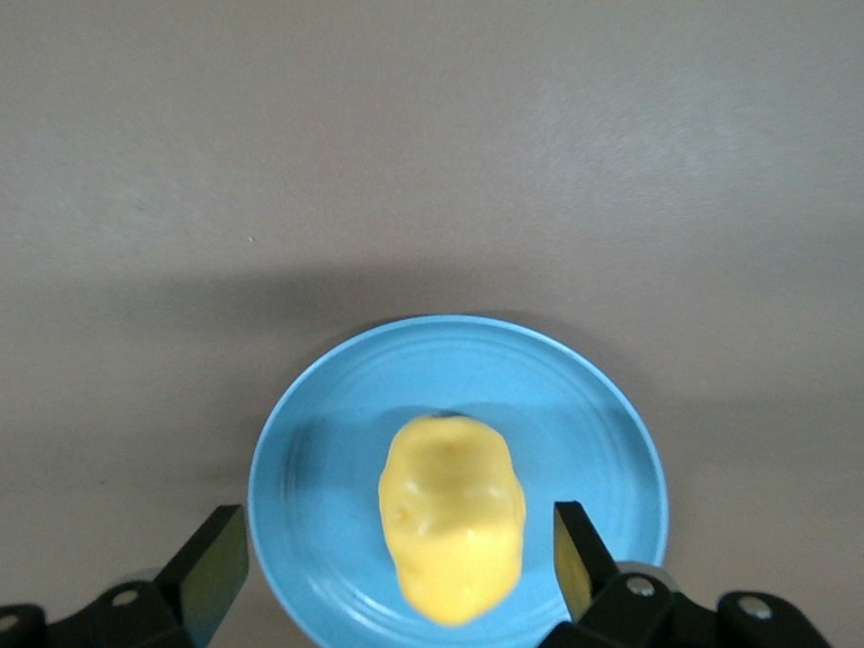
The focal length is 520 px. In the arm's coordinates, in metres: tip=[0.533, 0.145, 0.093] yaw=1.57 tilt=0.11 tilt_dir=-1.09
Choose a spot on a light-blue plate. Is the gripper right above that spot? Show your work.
Light-blue plate: pixel (581, 444)
Going straight down, the gripper lands at: (416, 462)
Offset right in the picture ≈ 0.071 m
Offset up in the picture ≈ -0.008 m (as if seen from straight overhead; perspective puts the point's pixel above the landing spot)
Picture right, in the arm's axes = (cos(yaw), sin(yaw)) = (cos(1.57), sin(1.57)) = (0.001, 1.000)
Picture up, in the arm's axes = (-sin(yaw), cos(yaw)) = (-1.000, 0.001)
Move = offset right × picture right + offset up × picture up = 0.071 × (0.001, 1.000) + (-0.008) × (-1.000, 0.001) = (0.008, 0.071) m
New position = tip + move = (0.533, 0.145) + (0.008, 0.071) = (0.541, 0.216) m
Distance to move = √(0.008² + 0.071²) = 0.071 m
Lined up (within 0.02 m)? 0.071 ≥ 0.02, so no
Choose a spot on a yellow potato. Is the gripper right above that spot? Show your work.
Yellow potato: pixel (451, 500)
Going straight down, the gripper lands at: (416, 462)
Offset right in the picture ≈ 0.014 m
Offset up in the picture ≈ -0.013 m
Picture right, in the arm's axes = (cos(yaw), sin(yaw)) = (cos(1.57), sin(1.57)) = (0.001, 1.000)
Picture up, in the arm's axes = (-sin(yaw), cos(yaw)) = (-1.000, 0.001)
Move = offset right × picture right + offset up × picture up = 0.014 × (0.001, 1.000) + (-0.013) × (-1.000, 0.001) = (0.013, 0.014) m
New position = tip + move = (0.533, 0.145) + (0.013, 0.014) = (0.546, 0.159) m
Distance to move = √(0.013² + 0.014²) = 0.019 m
Lined up (within 0.02 m)? 0.019 < 0.02, so yes
